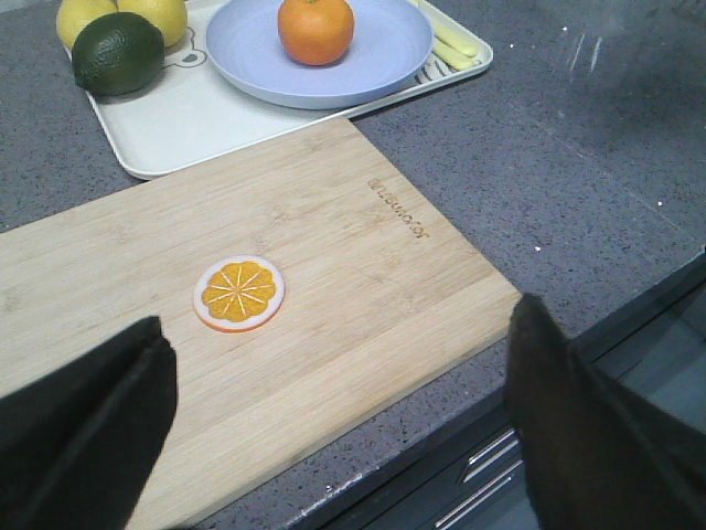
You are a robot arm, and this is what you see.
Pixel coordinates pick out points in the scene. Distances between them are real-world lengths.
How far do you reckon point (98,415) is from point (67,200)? 15.3 in
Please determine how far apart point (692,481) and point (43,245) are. 15.5 in
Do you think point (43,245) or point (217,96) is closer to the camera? point (43,245)
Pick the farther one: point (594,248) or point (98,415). point (594,248)
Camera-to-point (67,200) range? 16.5 in
